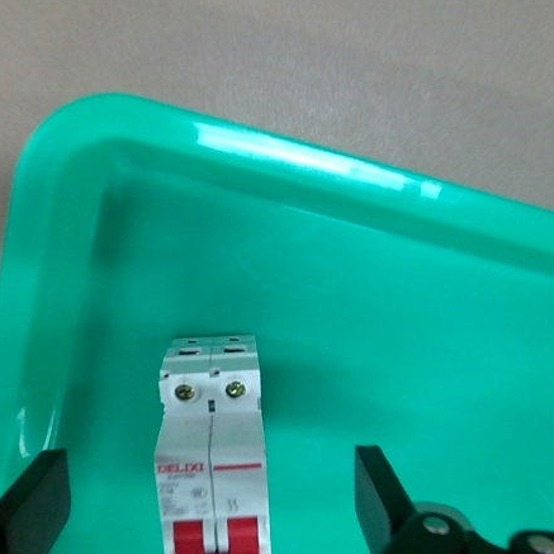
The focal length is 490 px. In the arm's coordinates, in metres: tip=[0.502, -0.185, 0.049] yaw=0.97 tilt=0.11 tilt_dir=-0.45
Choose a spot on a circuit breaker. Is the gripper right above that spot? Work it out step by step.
Circuit breaker: pixel (212, 462)
Where the gripper would land: (211, 456)
Gap right in the image ~ 0.001 m
Gap up in the image ~ 0.004 m
Image right, in the arm's axes = (cos(yaw), sin(yaw)) = (cos(0.97), sin(0.97)) = (0.565, 0.825)
Image up, in the arm's axes = (-sin(yaw), cos(yaw)) = (-0.825, 0.565)
Move = gap right * image right + gap up * image up = 0.001 * (0.565, 0.825) + 0.004 * (-0.825, 0.565) = (-0.003, 0.003) m
Goal = tip + move = (0.502, -0.185) + (-0.003, 0.003) = (0.499, -0.182) m
Distance to move = sqrt((-0.003)**2 + 0.003**2) = 0.004 m
Lined up (within 0.02 m)? 0.004 < 0.02, so yes
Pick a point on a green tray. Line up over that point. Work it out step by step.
Green tray: pixel (407, 354)
Where the gripper would land: (211, 456)
Gap right in the image ~ 0.084 m
Gap up in the image ~ 0.013 m
Image right, in the arm's axes = (cos(yaw), sin(yaw)) = (cos(0.97), sin(0.97)) = (0.565, 0.825)
Image up, in the arm's axes = (-sin(yaw), cos(yaw)) = (-0.825, 0.565)
Move = gap right * image right + gap up * image up = 0.084 * (0.565, 0.825) + 0.013 * (-0.825, 0.565) = (0.037, 0.077) m
Goal = tip + move = (0.502, -0.185) + (0.037, 0.077) = (0.539, -0.108) m
Distance to move = sqrt(0.037**2 + 0.077**2) = 0.085 m
Lined up before moving (within 0.02 m)? 0.085 >= 0.02, so no
